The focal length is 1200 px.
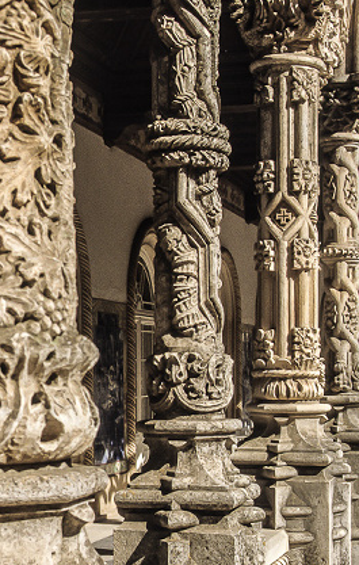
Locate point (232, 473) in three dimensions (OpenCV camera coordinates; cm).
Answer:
(20, 72, 457)

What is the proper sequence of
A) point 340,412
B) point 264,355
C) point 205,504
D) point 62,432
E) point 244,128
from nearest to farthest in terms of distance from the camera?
point 62,432 → point 205,504 → point 264,355 → point 340,412 → point 244,128

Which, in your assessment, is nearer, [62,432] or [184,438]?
[62,432]

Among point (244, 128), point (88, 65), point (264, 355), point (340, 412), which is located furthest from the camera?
point (244, 128)

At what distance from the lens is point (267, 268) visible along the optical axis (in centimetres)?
700

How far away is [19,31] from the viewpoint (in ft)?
7.71

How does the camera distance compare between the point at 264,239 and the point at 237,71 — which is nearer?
the point at 264,239

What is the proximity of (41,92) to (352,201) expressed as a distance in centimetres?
668

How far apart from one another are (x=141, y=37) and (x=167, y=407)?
6.73 metres

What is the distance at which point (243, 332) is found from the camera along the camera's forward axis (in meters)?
18.0

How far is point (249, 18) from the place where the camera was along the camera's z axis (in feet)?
21.9

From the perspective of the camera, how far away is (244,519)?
4.43 metres

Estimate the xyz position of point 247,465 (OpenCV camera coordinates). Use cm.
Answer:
(37, 99, 655)

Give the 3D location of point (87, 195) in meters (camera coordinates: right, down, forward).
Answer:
(-0.82, -0.77, 10.65)

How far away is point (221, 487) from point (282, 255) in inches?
107

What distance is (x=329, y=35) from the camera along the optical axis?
715 centimetres

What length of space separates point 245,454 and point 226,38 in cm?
474

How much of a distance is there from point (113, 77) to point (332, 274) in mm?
3562

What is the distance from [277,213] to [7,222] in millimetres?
4764

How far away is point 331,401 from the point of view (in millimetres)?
8521

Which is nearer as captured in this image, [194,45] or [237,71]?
[194,45]

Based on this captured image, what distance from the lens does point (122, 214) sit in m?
11.5

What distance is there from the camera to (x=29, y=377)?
225 cm
